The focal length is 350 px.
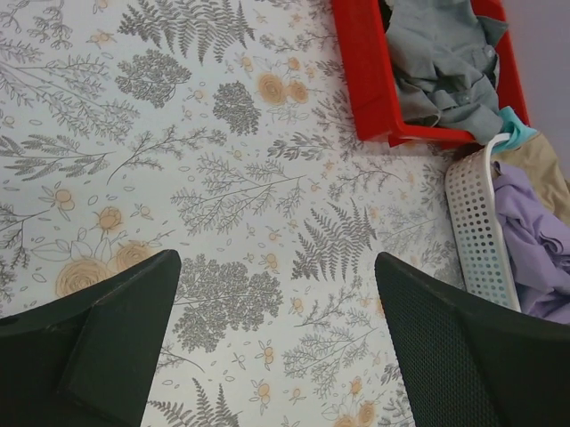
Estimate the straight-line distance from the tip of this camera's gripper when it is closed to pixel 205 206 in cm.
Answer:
20.8

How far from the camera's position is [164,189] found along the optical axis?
32.3 centimetres

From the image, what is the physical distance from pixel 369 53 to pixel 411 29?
9.5cm

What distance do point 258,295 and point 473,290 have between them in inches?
15.80

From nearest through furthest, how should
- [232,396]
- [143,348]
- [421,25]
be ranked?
1. [143,348]
2. [232,396]
3. [421,25]

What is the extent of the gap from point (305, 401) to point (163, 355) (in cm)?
16.8

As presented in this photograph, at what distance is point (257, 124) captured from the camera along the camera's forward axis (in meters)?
0.395

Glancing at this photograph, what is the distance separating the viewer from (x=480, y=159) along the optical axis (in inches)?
21.05

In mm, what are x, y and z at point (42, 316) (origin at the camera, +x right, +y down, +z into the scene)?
(-53, 22, 78)

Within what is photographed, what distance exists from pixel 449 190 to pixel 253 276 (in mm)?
398

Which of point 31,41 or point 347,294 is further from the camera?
point 347,294

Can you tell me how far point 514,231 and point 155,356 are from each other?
1.763 ft

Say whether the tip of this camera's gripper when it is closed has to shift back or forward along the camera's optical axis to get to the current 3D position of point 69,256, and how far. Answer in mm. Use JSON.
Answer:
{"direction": "forward", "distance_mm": 122}

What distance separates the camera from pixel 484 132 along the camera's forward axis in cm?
51.8

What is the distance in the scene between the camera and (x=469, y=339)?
0.245 ft

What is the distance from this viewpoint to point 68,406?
0.073 m

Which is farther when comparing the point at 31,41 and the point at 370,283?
the point at 370,283

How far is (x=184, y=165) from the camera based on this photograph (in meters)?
0.338

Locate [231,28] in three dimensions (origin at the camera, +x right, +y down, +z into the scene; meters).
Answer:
(-0.054, -0.216, 0.396)

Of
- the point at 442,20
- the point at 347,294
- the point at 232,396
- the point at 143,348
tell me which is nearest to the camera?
the point at 143,348

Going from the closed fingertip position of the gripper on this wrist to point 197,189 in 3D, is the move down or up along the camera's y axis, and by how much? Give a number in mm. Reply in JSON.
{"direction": "up", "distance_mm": 44}

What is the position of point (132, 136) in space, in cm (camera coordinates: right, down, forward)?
(-13.2, -7.2, 31.4)

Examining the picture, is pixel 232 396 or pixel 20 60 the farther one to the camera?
pixel 232 396

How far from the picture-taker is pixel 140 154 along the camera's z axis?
1.033ft

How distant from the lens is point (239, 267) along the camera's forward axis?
1.162ft

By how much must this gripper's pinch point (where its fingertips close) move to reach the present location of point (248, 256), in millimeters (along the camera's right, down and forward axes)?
(-29, 23, 213)

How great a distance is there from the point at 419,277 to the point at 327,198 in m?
0.333
